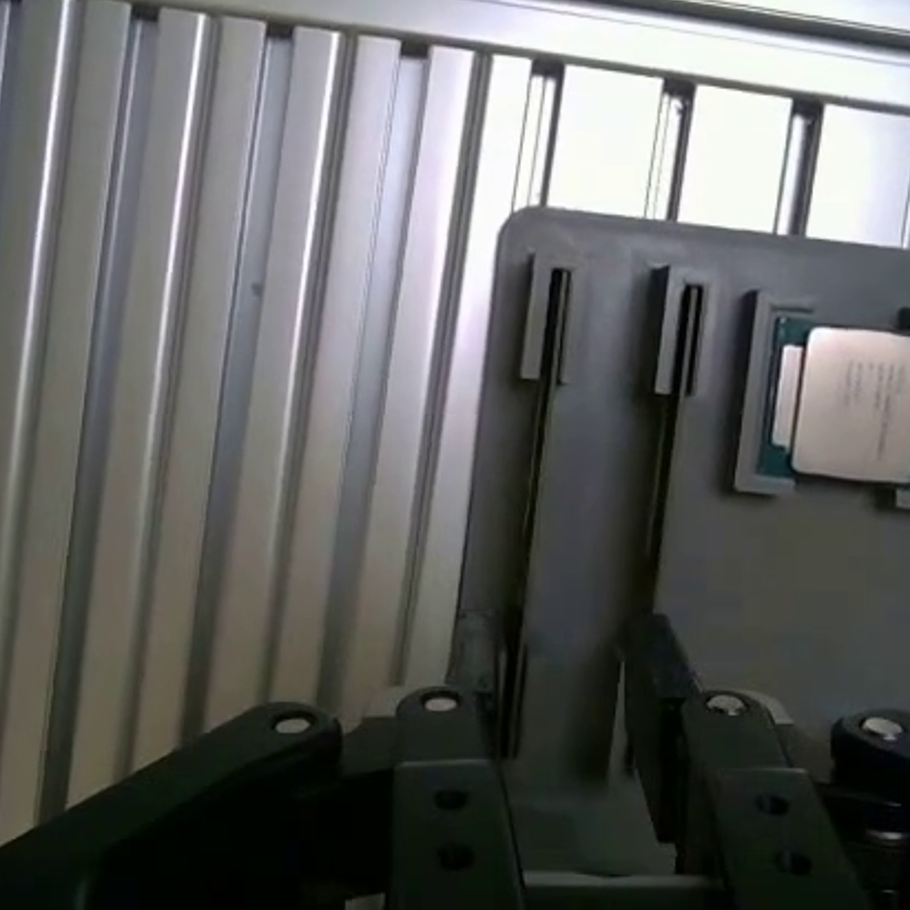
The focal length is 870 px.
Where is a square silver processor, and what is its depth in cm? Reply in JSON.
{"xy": [860, 406], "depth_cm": 24.4}
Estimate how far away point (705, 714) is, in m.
0.106
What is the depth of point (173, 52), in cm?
25.7
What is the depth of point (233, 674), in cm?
26.4
